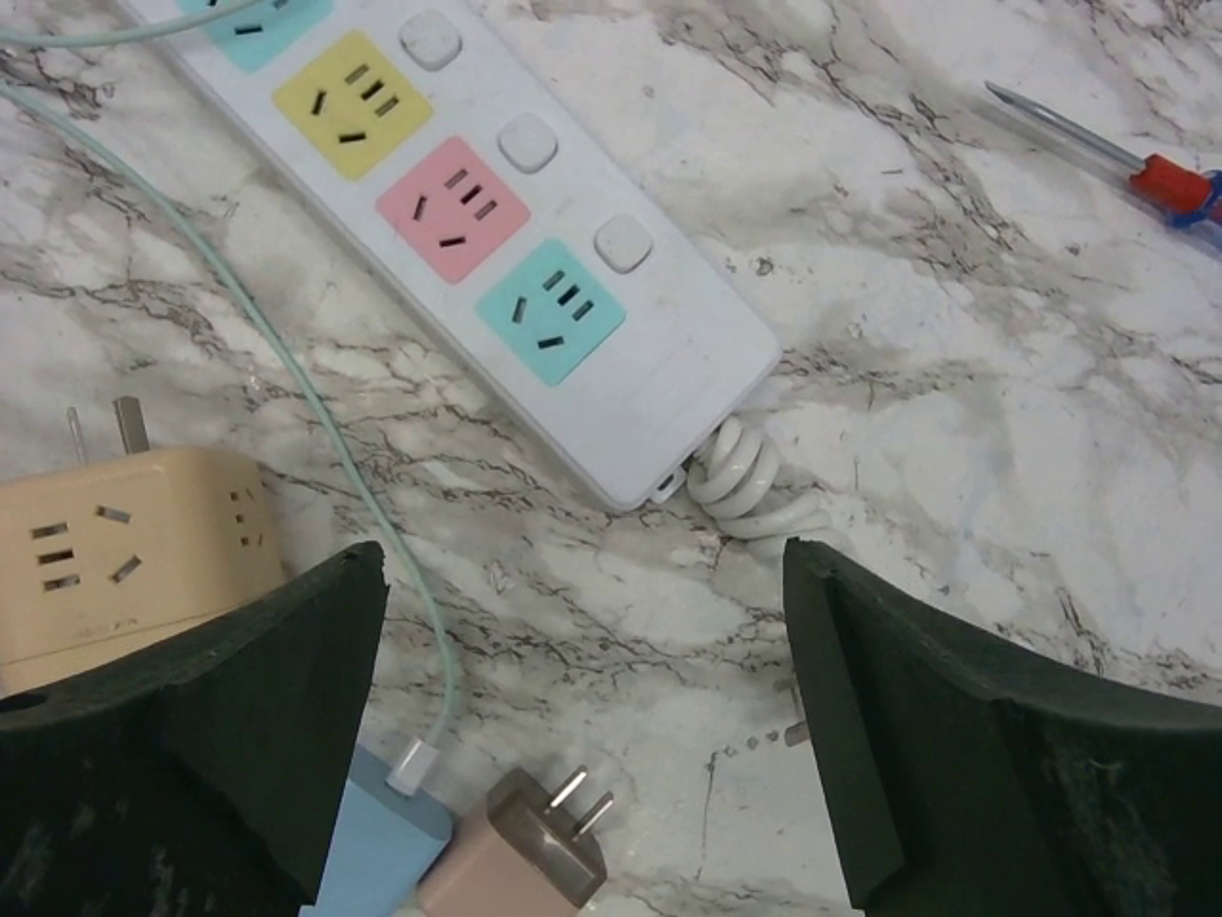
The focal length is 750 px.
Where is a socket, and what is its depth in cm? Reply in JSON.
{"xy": [451, 209], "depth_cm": 22.3}
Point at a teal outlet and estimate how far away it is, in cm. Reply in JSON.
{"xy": [548, 310], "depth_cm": 22.7}
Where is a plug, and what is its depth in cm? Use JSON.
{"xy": [524, 858], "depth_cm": 22.2}
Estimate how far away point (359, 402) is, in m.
0.24
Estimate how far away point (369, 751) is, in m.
0.24
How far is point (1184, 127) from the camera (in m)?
0.31
